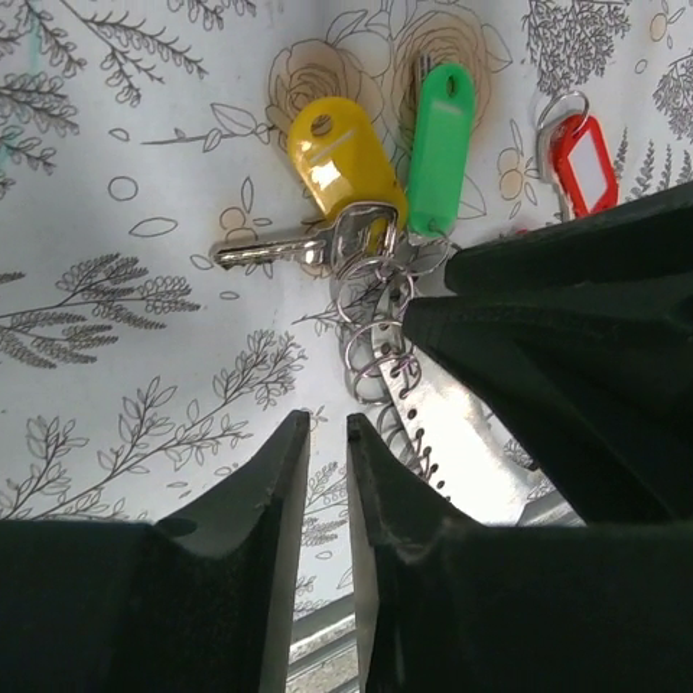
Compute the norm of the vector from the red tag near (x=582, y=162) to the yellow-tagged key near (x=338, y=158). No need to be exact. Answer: Roughly 10 cm.
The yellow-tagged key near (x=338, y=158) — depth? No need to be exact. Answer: Roughly 14 cm.
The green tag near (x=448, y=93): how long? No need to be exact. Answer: Roughly 5 cm.
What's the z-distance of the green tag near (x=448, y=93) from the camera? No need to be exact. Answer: Roughly 16 cm.
